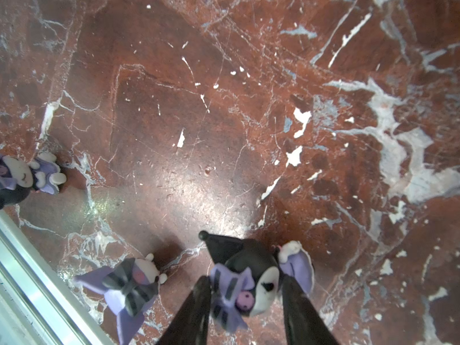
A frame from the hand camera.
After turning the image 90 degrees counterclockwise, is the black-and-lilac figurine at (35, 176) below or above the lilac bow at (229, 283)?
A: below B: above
A
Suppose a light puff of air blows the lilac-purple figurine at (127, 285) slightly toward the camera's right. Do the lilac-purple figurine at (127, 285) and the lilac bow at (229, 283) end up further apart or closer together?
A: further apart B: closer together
B
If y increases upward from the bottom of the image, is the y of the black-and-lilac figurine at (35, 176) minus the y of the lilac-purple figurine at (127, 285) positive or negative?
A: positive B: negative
A
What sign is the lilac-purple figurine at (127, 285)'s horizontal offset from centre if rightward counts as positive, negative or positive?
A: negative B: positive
A
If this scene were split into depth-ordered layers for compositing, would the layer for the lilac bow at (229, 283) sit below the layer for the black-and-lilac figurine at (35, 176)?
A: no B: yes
A
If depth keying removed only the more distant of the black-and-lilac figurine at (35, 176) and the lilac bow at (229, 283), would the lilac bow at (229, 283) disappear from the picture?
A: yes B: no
B
